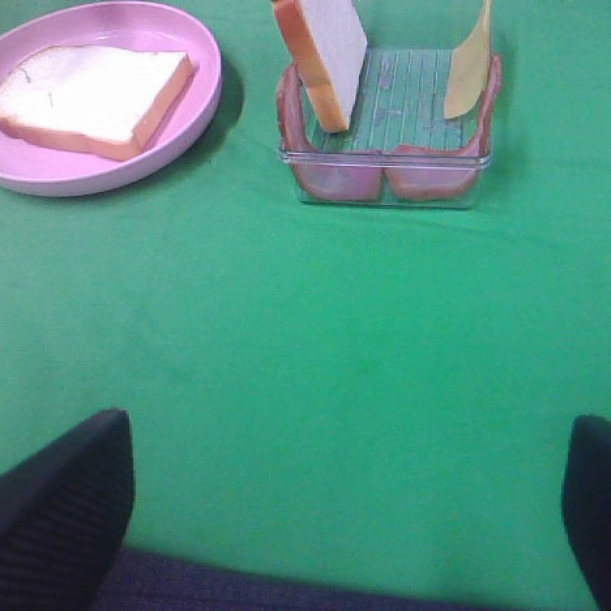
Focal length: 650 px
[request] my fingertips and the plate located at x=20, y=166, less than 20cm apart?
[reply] no
